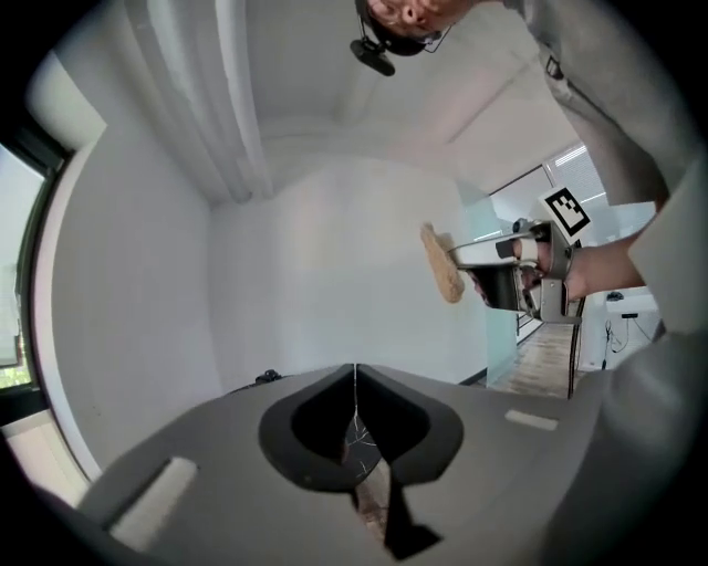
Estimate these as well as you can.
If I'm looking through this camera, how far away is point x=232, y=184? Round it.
0.9 metres

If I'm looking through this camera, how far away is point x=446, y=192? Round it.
1.6 metres

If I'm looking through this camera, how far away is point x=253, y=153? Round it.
0.7 metres

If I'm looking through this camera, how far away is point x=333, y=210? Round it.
1.3 metres

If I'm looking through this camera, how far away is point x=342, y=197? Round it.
1.3 metres

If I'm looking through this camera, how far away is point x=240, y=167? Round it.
0.8 metres

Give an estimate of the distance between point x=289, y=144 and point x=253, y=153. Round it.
0.8 metres

